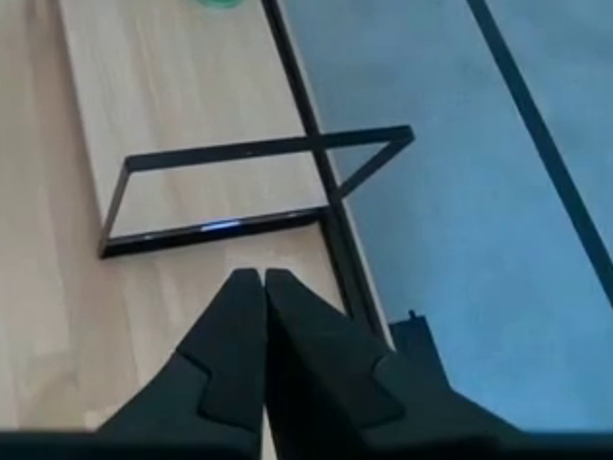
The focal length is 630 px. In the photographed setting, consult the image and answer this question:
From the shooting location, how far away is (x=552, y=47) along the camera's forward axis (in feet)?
7.185

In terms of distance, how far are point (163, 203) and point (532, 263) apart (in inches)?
59.07

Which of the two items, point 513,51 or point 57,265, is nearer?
point 57,265

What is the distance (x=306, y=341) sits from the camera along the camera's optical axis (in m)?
0.077

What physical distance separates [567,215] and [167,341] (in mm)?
1660

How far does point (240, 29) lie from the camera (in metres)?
0.593

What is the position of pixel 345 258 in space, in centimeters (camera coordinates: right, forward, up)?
(3.2, 58.7, -2.5)

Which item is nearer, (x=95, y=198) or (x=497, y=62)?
(x=95, y=198)

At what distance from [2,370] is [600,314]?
5.645 feet

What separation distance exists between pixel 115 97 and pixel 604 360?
1638mm

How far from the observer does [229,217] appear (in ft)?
1.711

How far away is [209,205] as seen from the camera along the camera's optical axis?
0.518 metres

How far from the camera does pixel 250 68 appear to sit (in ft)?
1.908

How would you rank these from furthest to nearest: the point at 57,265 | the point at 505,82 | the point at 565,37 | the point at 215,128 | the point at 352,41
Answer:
the point at 565,37 → the point at 505,82 → the point at 352,41 → the point at 215,128 → the point at 57,265

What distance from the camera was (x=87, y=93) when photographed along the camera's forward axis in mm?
508

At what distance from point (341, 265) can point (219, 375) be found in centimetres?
52.2

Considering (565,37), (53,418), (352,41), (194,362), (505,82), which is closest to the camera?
(194,362)

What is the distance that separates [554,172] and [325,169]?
153.6 centimetres

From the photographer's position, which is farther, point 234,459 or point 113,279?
point 113,279

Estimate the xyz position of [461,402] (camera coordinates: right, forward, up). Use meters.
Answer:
(0.015, 0.067, -0.017)

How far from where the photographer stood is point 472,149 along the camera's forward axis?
1.883m

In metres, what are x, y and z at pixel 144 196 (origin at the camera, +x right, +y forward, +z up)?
(-0.133, 0.498, 0.027)

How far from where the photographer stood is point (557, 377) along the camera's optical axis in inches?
67.75
